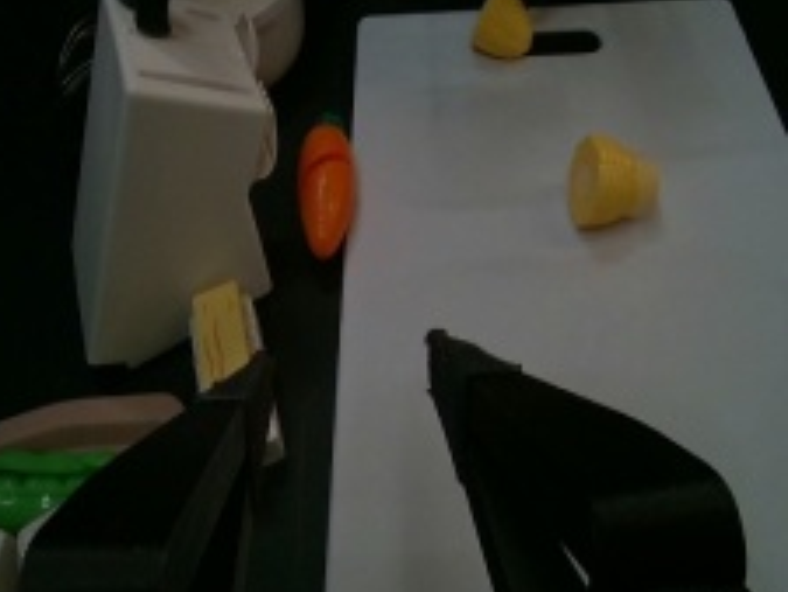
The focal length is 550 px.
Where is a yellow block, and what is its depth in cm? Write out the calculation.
Pixel: (225, 331)
Edges: (193, 340), (255, 329)
Span in the image = √((255 − 193)² + (340 − 329)²) = 63 px
Actual span ≈ 3.1 cm
Depth = focal length × actual span / span in the image = 550 × 3.1 / 63 = 27.1 cm
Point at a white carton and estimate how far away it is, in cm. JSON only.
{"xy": [173, 162], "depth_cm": 23.1}
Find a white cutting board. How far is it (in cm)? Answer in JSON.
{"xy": [579, 327], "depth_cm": 27.8}
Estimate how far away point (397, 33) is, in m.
0.387
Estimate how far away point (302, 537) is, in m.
0.248
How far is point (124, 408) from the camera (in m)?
0.261
